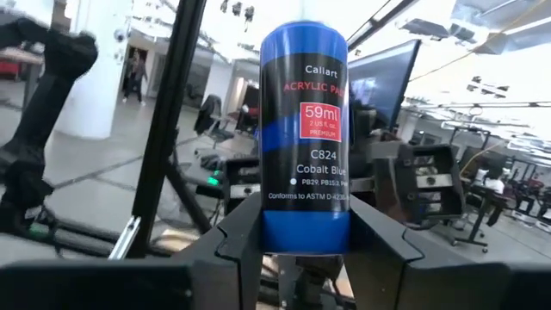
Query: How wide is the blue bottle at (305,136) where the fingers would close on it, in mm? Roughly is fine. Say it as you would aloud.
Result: Thirty millimetres.
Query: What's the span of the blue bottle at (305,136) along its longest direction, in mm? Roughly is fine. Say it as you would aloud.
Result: Seventy-six millimetres.
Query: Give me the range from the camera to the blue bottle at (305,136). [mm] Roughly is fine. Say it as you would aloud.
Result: Ninety millimetres.
